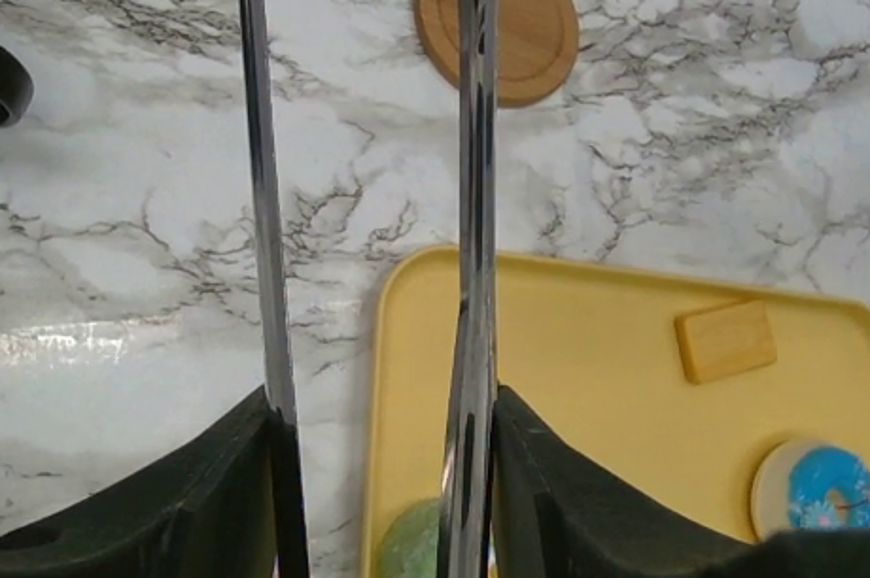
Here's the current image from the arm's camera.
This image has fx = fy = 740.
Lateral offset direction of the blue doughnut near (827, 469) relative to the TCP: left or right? Right
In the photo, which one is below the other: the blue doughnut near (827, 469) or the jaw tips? The blue doughnut near (827, 469)
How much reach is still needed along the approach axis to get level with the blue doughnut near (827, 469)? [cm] 9.1 centimetres
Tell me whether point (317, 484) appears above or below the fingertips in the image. Below
